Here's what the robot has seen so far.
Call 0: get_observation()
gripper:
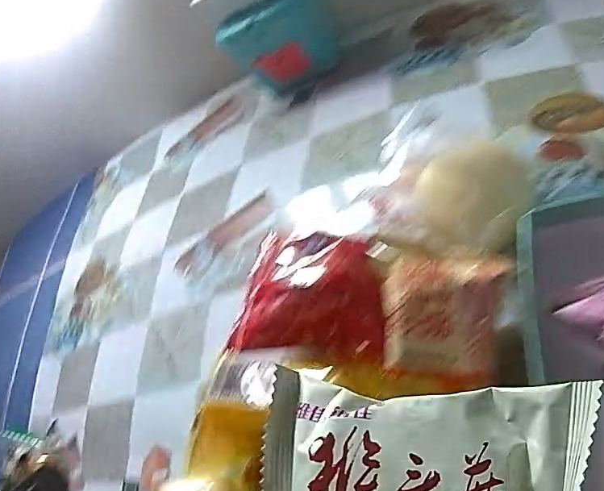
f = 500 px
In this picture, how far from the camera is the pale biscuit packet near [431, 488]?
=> 95 mm.
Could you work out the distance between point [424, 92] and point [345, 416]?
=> 285 mm.
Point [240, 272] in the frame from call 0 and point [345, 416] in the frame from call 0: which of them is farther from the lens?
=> Point [240, 272] in the frame from call 0.
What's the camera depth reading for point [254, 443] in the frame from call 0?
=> 213 mm.
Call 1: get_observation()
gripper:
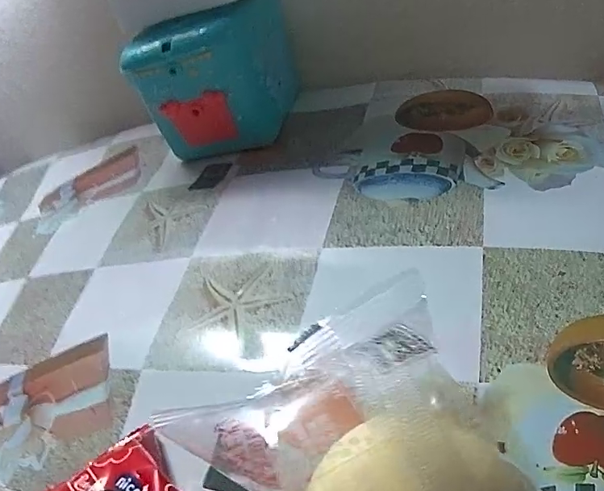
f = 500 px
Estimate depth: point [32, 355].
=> 231 mm.
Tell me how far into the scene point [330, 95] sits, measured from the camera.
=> 317 mm.
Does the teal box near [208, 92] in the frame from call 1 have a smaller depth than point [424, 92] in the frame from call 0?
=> Yes.
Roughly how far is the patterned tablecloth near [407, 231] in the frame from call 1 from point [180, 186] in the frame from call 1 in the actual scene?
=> 147 mm.
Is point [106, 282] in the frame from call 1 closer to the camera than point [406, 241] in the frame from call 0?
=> No.
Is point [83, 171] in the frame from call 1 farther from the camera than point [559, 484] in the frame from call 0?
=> Yes.
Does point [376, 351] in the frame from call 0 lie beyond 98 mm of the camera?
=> Yes.
